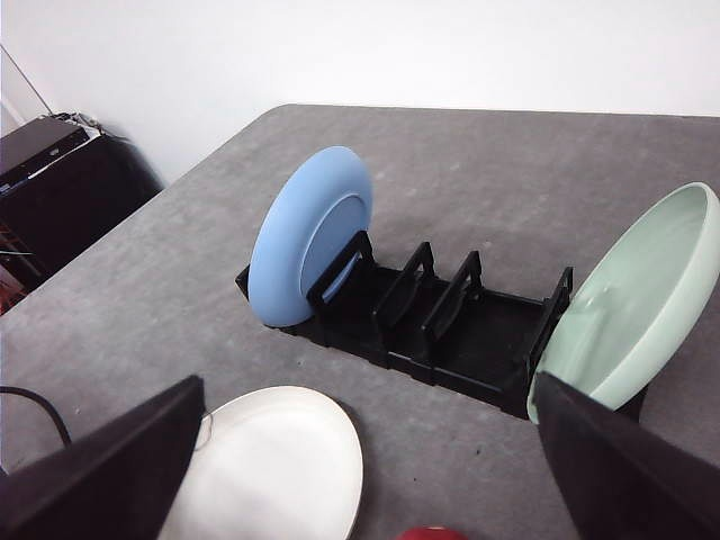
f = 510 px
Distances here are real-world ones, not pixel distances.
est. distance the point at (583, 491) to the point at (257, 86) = 1136 millimetres
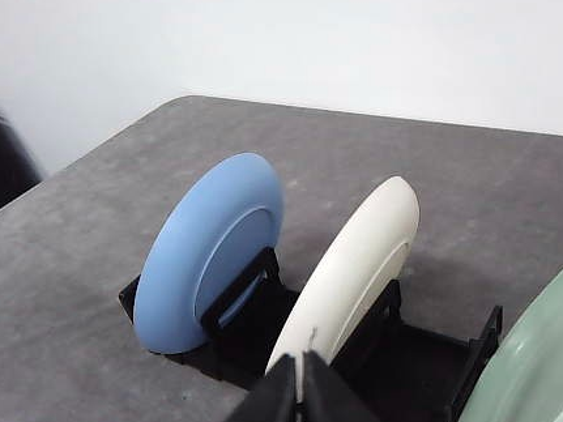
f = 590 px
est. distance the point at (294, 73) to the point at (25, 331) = 546 millimetres
